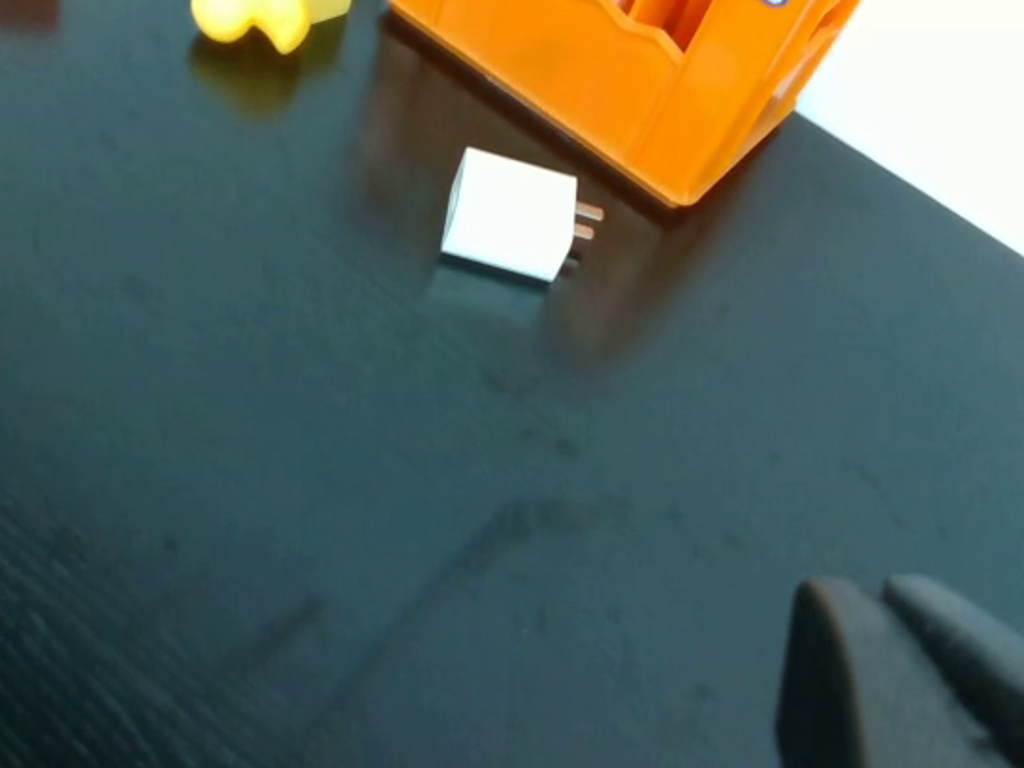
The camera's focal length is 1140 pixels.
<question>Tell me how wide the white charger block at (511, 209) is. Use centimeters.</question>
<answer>approximately 5.5 cm</answer>
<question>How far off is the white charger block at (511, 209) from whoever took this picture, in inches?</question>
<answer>approximately 19.4 in</answer>
